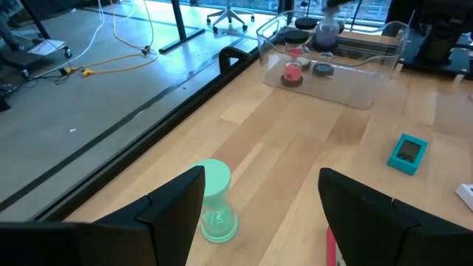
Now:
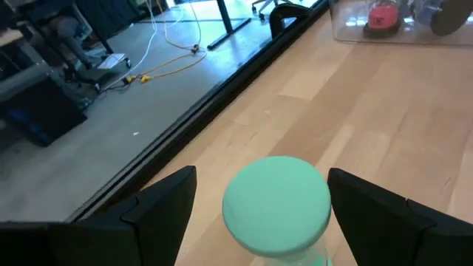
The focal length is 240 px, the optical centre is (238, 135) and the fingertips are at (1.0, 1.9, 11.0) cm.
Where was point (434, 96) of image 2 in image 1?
[310, 130]
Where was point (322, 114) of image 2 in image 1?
[246, 134]
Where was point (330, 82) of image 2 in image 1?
[254, 113]
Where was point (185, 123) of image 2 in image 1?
[147, 134]
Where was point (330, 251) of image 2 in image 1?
[236, 209]
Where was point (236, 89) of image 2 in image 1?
[189, 109]
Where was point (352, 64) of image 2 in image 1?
[271, 102]
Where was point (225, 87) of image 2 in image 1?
[181, 108]
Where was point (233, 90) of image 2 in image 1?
[187, 110]
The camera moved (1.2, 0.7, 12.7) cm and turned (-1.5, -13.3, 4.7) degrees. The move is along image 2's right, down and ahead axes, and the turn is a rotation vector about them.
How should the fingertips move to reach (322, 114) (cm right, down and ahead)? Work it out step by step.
Match in image 1: (246, 134)
Lens distortion: small, but the shift is too small to rely on once the turn is undone
Depth ≈ 26.2 cm
Right of the camera = (x - centre x) × depth / focal length = (322 - 238) × 26.2 / 240 = 9.2 cm
Down from the camera = (y - centre y) × depth / focal length = (114 - 135) × 26.2 / 240 = -2.3 cm
From the fingertips = (right, down, depth) - fingertips = (9.2, -2.3, 26.2) - (1.0, 1.9, 11.0) = (8.2, -4.2, 15.2) cm
Between the fingers? no
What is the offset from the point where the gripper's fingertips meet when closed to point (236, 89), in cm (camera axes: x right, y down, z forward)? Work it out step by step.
Match in image 1: (189, 109)
Lens distortion: small
With the camera's turn undone = (189, 109) rotated by (1.5, 13.3, -4.7) degrees = (243, 105)
Parallax in y = 105 - 89 = 16 px
Pixels from centre = 105 - 135 = -30 px
Depth = (focal length × move down - pixels from centre × move ahead) / parallax = (240 × 0.7 - (-30) × 12.7) / 16 = (168 - (-381)) / 16 = 549 / 16 = 34.3 cm
Right of the camera = (x - centre x) × depth / focal length = (236 - 238) × 34.3 / 240 = -0.3 cm
Down from the camera = (y - centre y) × depth / focal length = (89 - 135) × 34.3 / 240 = -6.6 cm
From the fingertips = (right, down, depth) - fingertips = (-0.3, -6.6, 34.3) - (1.0, 1.9, 11.0) = (-1.3, -8.5, 23.3) cm
Between the fingers? no
